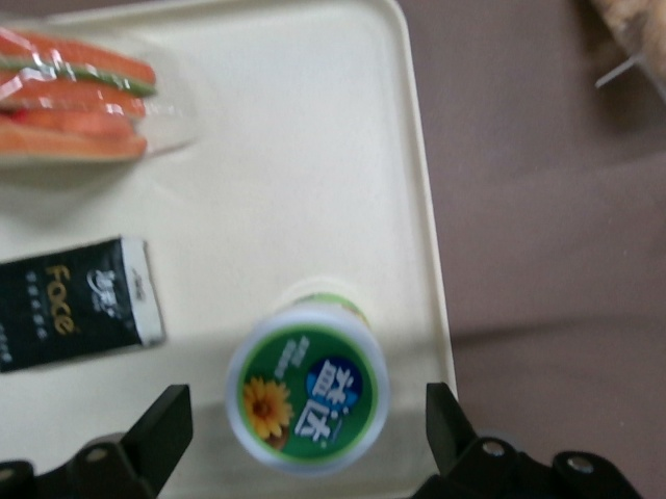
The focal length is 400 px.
What move in the plane perpendicular to the gripper's axis makes the tool tip face the tray seen at (297, 194) head-on?
(A) 0.5 inches to the left / 2.9 inches up (B) 0.5 inches to the left / 2.9 inches down

(A)

Would the tray seen at (297, 194) remain out ahead of the end effector after it moves 5.9 inches forward?
(A) Yes (B) No

(B)

